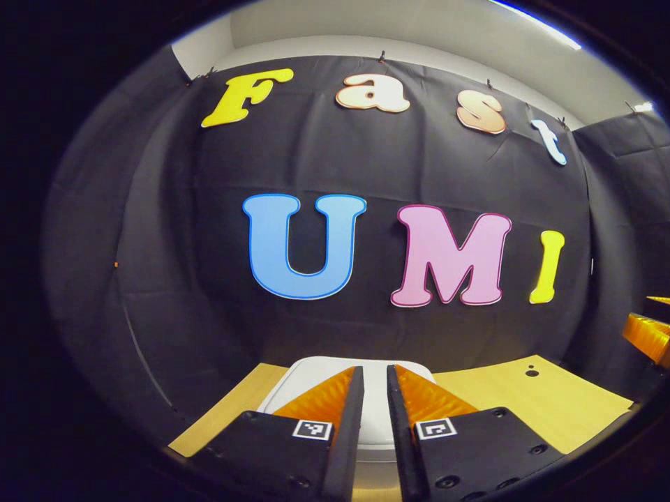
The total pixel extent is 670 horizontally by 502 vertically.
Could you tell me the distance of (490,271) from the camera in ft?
1.734

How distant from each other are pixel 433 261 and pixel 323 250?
29.1 cm

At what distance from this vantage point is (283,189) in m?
0.560

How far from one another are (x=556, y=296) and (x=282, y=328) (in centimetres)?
98.9

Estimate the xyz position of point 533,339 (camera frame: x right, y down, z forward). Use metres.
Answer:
(0.744, 0.390, 0.532)

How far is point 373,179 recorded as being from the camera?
54.2 cm

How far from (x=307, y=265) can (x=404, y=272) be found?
10.02 inches

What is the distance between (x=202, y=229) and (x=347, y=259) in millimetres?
455

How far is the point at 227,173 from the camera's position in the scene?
1.869 feet

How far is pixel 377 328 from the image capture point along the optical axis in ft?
1.916

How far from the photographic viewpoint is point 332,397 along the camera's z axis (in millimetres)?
84

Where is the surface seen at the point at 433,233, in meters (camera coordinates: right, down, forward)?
(0.254, -0.053, 0.536)

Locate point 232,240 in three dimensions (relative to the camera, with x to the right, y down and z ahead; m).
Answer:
(-0.293, -0.036, 0.587)

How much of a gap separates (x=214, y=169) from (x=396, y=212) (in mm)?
561

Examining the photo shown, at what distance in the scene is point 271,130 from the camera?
1.803 feet

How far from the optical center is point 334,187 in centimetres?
55.2

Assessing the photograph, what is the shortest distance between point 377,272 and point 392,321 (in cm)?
16.7

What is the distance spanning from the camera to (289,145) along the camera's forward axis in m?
0.550
